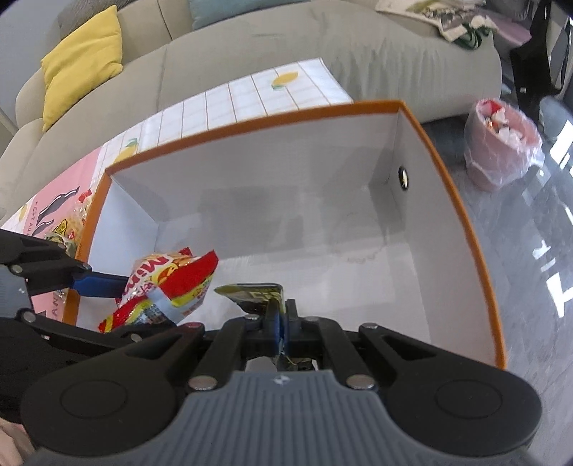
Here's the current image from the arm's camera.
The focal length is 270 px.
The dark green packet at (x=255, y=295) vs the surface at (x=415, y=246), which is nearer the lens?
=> dark green packet at (x=255, y=295)
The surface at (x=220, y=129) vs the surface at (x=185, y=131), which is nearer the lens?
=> surface at (x=220, y=129)
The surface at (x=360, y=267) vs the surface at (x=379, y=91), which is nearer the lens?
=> surface at (x=360, y=267)
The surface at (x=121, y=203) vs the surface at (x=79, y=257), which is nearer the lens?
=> surface at (x=79, y=257)
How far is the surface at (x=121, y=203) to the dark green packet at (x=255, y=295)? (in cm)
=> 20.5
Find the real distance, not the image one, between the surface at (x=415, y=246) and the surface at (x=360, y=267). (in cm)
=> 5.7
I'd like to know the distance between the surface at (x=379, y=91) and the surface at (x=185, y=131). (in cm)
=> 46.8
